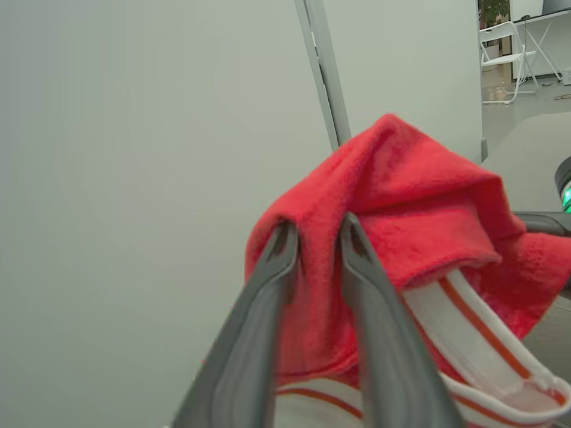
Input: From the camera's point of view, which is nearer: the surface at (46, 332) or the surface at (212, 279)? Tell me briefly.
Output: The surface at (46, 332), it seems.
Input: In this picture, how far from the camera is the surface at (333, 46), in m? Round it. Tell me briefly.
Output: Somewhere near 0.69 m.
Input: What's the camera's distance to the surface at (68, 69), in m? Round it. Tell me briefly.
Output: I'd estimate 0.40 m.
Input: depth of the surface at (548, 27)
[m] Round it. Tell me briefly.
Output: Its depth is about 2.66 m.
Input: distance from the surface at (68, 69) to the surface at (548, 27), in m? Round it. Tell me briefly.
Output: About 4.22 m apart.
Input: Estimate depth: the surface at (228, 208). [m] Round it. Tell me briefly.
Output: The depth is 0.59 m.
